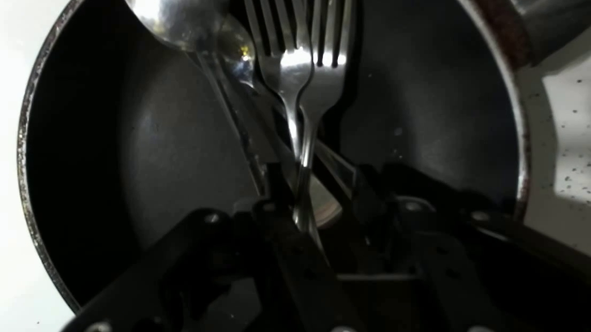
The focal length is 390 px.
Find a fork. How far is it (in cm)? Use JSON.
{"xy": [320, 96], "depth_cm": 17.4}
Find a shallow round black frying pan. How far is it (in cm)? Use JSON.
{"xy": [130, 156], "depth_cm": 19.6}
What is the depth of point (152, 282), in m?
0.09
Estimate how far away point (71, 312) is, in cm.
20.7
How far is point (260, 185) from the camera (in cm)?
17.2
